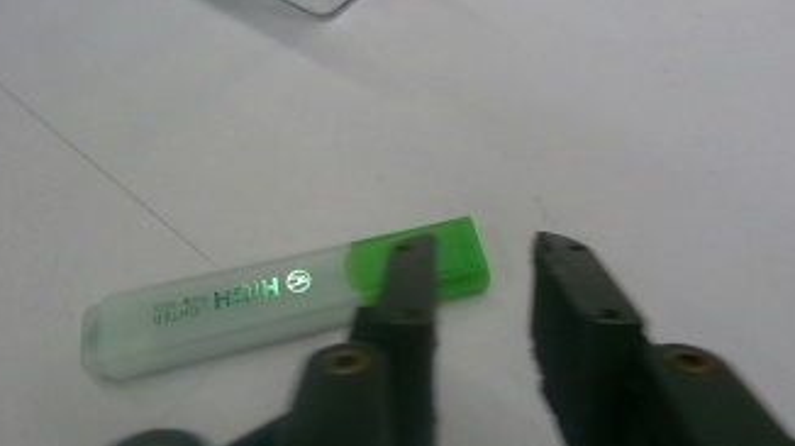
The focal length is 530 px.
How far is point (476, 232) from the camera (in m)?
0.166
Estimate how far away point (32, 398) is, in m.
0.157
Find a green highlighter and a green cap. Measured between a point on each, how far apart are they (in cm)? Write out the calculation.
Green highlighter: pixel (164, 327), depth ~ 15.2 cm
Green cap: pixel (462, 269), depth ~ 16.0 cm
Gap in the image plane ~ 8.7 cm
Depth gap = 16.0 - 15.2 = 0.8 cm
Distance = sqrt(gap in the image plane**2 + depth gap**2) = sqrt(8.7**2 + 0.8**2) = 8.7 cm
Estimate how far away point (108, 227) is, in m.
0.185
